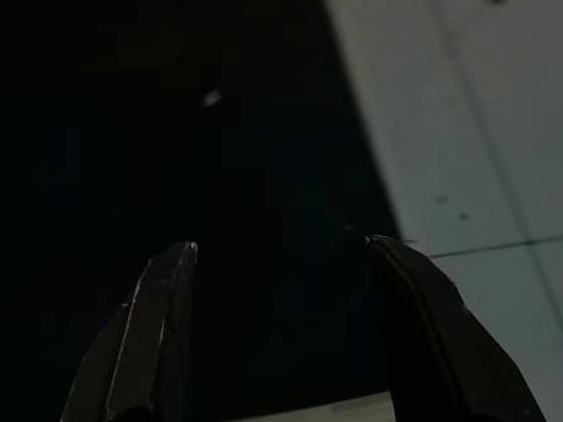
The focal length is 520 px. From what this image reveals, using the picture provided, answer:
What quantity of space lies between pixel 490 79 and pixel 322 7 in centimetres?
32.5

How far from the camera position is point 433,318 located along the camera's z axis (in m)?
0.082

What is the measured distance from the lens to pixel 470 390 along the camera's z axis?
72mm

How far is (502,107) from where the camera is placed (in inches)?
35.87

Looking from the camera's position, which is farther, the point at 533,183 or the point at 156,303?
the point at 533,183

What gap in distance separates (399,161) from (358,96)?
135mm

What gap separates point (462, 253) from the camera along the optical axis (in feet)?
2.688

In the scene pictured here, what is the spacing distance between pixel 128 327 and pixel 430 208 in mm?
801

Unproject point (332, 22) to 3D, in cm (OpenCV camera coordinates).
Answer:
(9.3, -34.6, 95.6)

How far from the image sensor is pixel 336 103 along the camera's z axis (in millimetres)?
889

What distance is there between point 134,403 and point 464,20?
104.9 cm

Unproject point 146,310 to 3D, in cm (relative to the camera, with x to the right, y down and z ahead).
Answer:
(-2.1, 1.5, 8.1)

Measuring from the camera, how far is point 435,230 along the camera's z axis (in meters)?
0.827

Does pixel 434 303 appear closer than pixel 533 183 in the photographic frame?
Yes

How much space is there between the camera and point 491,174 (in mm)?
868

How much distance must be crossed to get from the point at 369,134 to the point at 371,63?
145 mm

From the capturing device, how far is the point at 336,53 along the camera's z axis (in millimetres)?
929

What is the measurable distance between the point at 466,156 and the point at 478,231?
0.415 ft

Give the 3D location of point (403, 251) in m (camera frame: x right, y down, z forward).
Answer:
(0.022, 0.007, 0.099)

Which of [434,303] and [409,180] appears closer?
[434,303]

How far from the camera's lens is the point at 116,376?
70 mm
